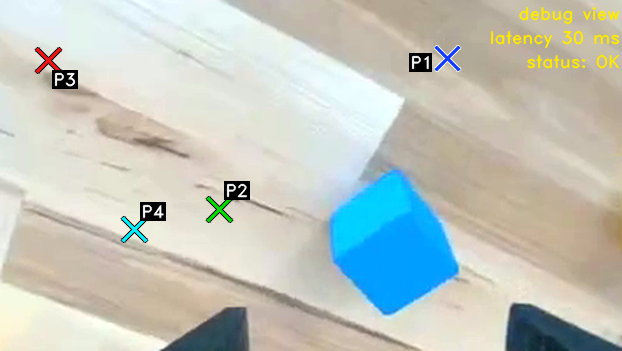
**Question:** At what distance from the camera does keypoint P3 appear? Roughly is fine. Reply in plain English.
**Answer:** Somewhere near 0.18 m.

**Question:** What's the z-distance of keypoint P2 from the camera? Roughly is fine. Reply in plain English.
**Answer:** Its depth is about 0.21 m.

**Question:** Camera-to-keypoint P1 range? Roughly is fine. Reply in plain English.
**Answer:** Maybe 0.18 m.

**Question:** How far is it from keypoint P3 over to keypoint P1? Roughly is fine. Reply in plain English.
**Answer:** Looks like 0.13 m.

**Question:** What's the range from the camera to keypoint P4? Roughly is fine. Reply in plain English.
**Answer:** I'd say 0.21 m.

